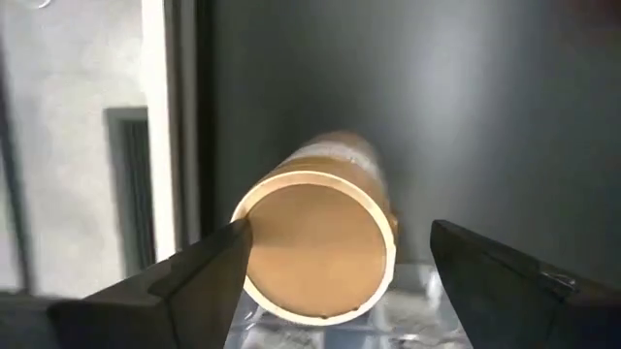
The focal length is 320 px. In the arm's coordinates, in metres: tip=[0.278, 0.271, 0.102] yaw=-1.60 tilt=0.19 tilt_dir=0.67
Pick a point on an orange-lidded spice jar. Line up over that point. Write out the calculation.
Orange-lidded spice jar: at (320, 241)
Where the gripper would land: (342, 232)
Gap right in the image ≈ -0.007 m
Gap up in the image ≈ -0.001 m
Image right, in the arm's axes = (cos(yaw), sin(yaw)) = (cos(-1.60), sin(-1.60)) = (-0.029, -1.000)
Image up, in the arm's axes = (-sin(yaw), cos(yaw)) = (1.000, -0.029)
Move = gap right * image right + gap up * image up = -0.007 * (-0.029, -1.000) + (-0.001) * (1.000, -0.029) = (-0.001, 0.007) m
Goal = tip + move = (0.278, 0.271) + (-0.001, 0.007) = (0.277, 0.278) m
Distance to move = sqrt((-0.001)^2 + 0.007^2) = 0.007 m
Lined up before the move (within 0.02 m)? 0.007 < 0.02, so yes
